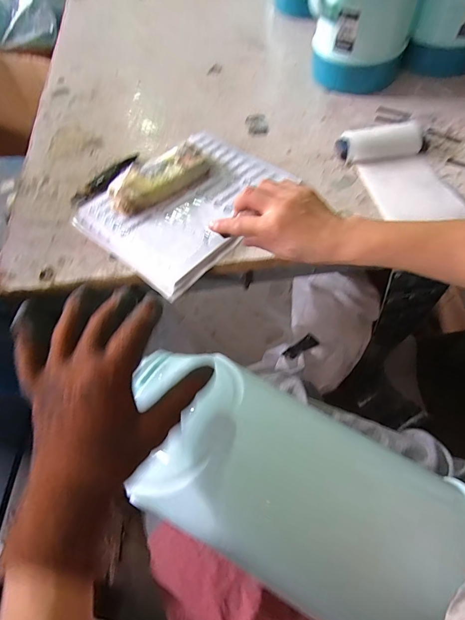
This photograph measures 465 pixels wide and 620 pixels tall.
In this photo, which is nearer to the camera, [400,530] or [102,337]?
[102,337]

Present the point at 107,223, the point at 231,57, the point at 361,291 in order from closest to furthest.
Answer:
the point at 107,223 < the point at 361,291 < the point at 231,57

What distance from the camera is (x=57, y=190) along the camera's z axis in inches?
21.30

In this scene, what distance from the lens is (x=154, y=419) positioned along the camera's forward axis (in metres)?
0.213

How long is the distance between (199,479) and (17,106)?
1.297 meters

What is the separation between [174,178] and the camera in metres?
0.504

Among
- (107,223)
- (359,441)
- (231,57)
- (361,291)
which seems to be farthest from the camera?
(231,57)

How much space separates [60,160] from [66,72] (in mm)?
294

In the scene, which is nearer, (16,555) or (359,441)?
(16,555)

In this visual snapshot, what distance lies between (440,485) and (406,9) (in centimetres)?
71.4

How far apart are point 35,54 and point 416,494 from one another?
4.469ft

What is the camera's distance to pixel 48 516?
0.173 m

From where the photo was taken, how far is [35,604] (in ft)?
0.534

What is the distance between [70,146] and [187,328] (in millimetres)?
358

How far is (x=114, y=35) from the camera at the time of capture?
826 millimetres

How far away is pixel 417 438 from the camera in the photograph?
17.28 inches

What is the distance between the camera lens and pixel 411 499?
0.942 ft

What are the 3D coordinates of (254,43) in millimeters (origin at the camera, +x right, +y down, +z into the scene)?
(47, -572, 769)

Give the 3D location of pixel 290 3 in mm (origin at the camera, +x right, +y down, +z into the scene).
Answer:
(132, -695, 813)

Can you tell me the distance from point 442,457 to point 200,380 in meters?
0.329

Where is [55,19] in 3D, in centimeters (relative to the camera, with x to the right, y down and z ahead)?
(-53.0, -86.9, 107.4)

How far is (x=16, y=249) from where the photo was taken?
1.574 ft

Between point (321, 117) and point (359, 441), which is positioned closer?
point (359, 441)
